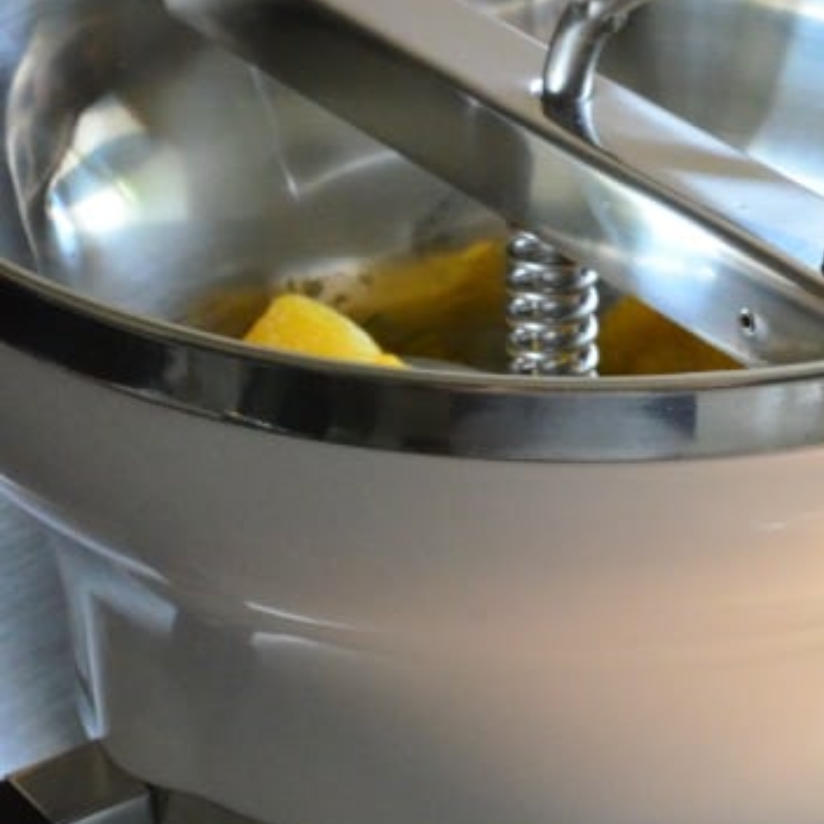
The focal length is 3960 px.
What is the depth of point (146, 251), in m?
0.722
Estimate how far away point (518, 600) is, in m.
0.571
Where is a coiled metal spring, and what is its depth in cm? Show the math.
Location: (548, 310)
Edges: (527, 230), (560, 375)
Span in the image = √((560 - 527)² + (375 - 230)²) = 149 px
Actual span ≈ 2.6 cm
Depth = focal length · actual span / span in the image = 3960 · 2.6 / 149 = 69.1 cm
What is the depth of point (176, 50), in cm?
73.1
